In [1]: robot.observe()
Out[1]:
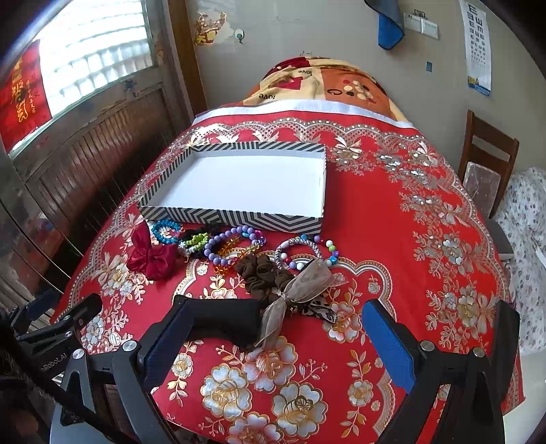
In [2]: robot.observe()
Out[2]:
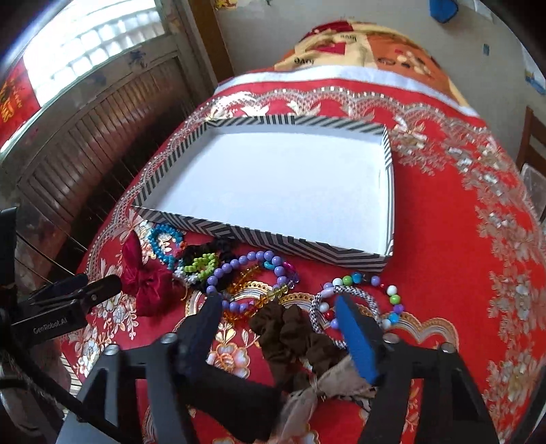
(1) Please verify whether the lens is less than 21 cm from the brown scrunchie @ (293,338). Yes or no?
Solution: yes
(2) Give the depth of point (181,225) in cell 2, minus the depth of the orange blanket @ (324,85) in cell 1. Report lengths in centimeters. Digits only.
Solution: -33
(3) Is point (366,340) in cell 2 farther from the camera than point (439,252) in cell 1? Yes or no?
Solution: no
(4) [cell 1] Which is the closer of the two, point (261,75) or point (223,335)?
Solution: point (223,335)
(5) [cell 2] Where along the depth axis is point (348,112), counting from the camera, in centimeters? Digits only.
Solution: 33
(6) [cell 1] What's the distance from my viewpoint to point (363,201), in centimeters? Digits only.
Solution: 34
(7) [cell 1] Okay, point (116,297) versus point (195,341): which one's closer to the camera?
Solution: point (195,341)
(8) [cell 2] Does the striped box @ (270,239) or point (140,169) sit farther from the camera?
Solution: point (140,169)
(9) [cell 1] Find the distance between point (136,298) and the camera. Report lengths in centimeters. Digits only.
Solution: 25
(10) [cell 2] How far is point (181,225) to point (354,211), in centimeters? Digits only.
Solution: 20
